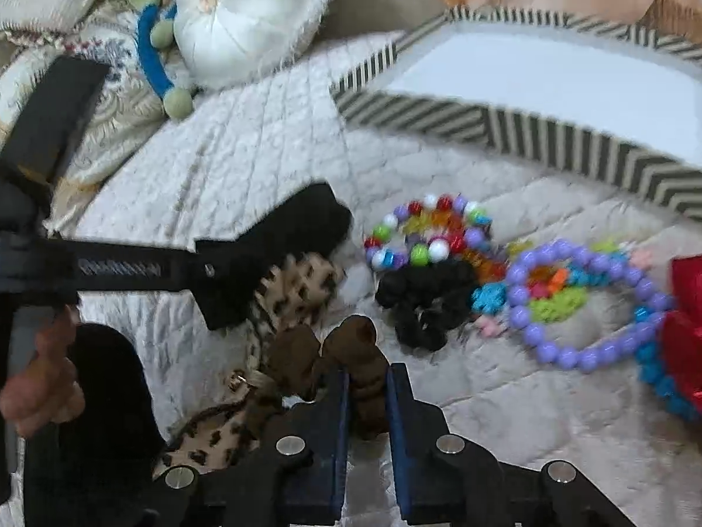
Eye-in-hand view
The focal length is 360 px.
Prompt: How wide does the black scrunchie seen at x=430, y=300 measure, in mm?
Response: 36 millimeters.

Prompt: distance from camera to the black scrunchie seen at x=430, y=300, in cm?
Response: 14.4 centimeters.

